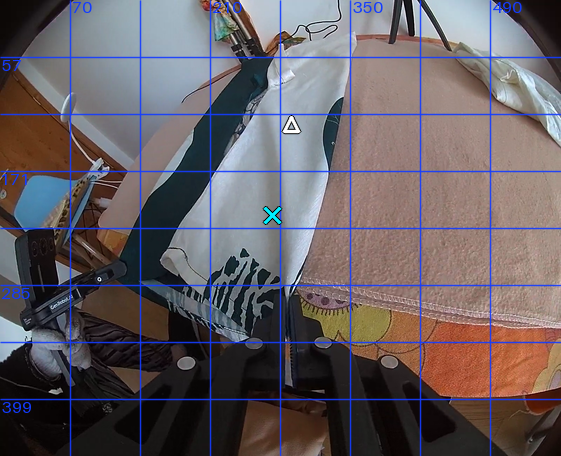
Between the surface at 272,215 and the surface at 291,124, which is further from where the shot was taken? the surface at 291,124
